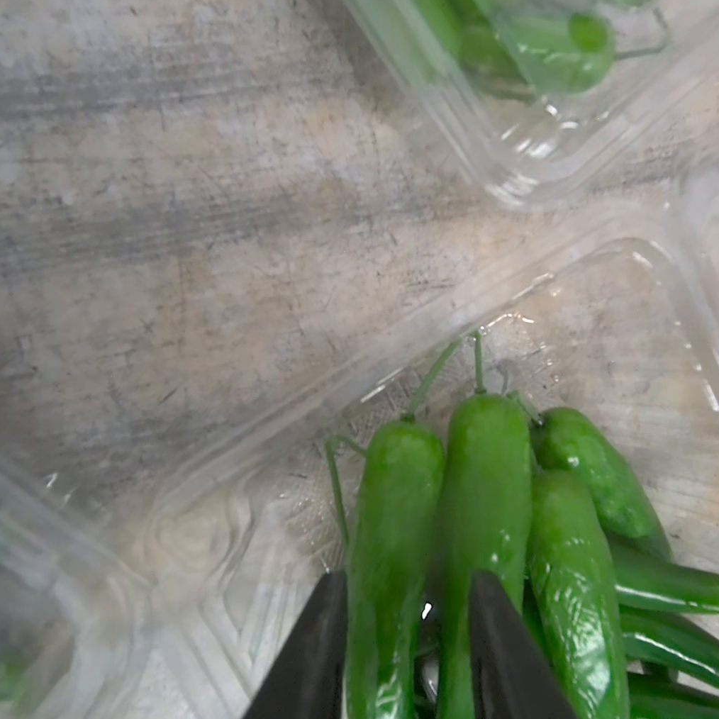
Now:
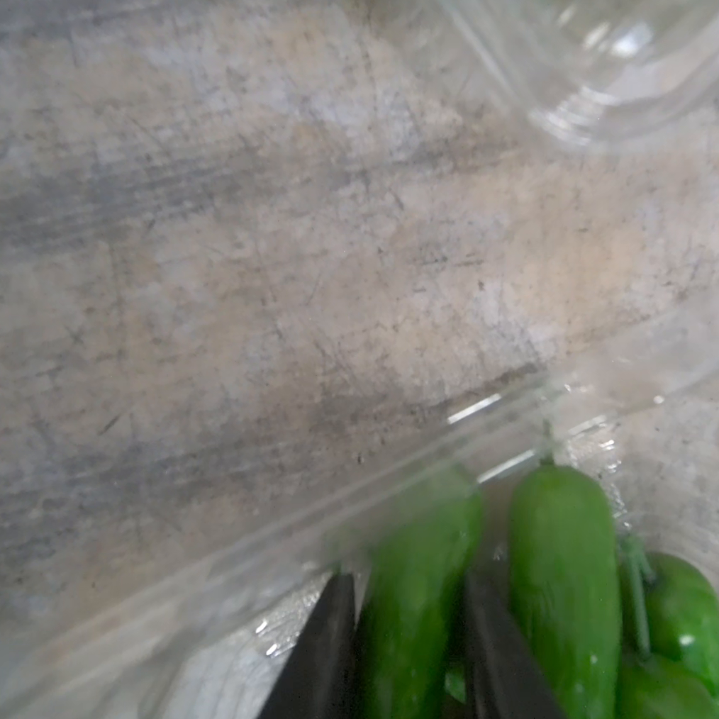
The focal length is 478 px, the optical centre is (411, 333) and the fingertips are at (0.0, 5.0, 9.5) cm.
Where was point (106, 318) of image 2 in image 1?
[171, 314]
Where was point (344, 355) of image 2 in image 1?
[349, 351]
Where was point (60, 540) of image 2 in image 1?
[122, 486]
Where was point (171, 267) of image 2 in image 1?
[223, 278]
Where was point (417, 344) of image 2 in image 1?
[405, 344]
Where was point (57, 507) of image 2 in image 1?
[121, 459]
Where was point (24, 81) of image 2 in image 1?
[125, 139]
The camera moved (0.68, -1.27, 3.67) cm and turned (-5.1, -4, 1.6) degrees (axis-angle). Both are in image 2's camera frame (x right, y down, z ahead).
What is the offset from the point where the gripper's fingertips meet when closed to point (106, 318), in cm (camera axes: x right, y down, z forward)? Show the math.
Match in image 1: (171, 314)
Lens distortion: small
With the camera's turn undone = (171, 314) rotated by (5.1, 4, -1.6) degrees = (209, 279)
Disparity in x = 209 − 106 = 103 px
Pixels from centre = 209 − 411 = -202 px
Depth = (focal length × move right − pixels from centre × move ahead) / disparity = (478 × 0.68 − (-202) × 3.67) / 103 = (325.04 − (-741.34)) / 103 = 1066.38 / 103 = 10.4 cm
Right of the camera = (x − centre x) × depth / focal length = (106 − 411) × 10.4 / 478 = -6.6 cm
Down from the camera = (y − centre y) × depth / focal length = (318 − 333) × 10.4 / 478 = -0.3 cm
Offset = (right, down, depth) − fingertips = (-6.6, -0.3, 10.4) − (0.0, 5.0, 9.5) = (-6.6, -5.3, 0.9) cm
Between the fingers? no
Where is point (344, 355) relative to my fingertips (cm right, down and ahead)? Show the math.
Match in image 1: (349, 351)
Lens distortion: small
With the camera's turn undone = (349, 351) rotated by (5.1, 4, -1.6) degrees = (383, 310)
Disparity in y = 310 − 355 = -45 px
Pixels from centre = 310 − 333 = -23 px
Depth = (focal length × move down − pixels from centre × move ahead) / disparity = (478 × (-1.27) − (-23) × 3.67) / (-45) = (-607.06 − (-84.41)) / (-45) = -522.65 / (-45) = 11.6 cm
Right of the camera = (x − centre x) × depth / focal length = (344 − 411) × 11.6 / 478 = -1.6 cm
Down from the camera = (y − centre y) × depth / focal length = (355 − 333) × 11.6 / 478 = 0.5 cm
Offset = (right, down, depth) − fingertips = (-1.6, 0.5, 11.6) − (0.0, 5.0, 9.5) = (-1.6, -4.5, 2.1) cm
Between the fingers? no
